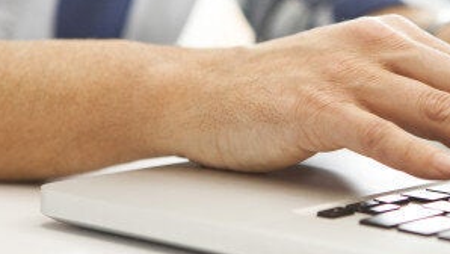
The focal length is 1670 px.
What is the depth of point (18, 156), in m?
0.819
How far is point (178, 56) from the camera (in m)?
0.829
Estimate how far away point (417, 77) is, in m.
0.769
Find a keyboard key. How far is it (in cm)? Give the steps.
Location: (400, 216)
Edge pixels: (360, 223), (438, 210)
Span in the image = sqrt((438 - 360)^2 + (223 - 210)^2) = 79 px
Real span ≈ 3.2 cm
Distance from the camera = focal length * real span / span in the image = 1670 * 3.2 / 79 = 67.6 cm
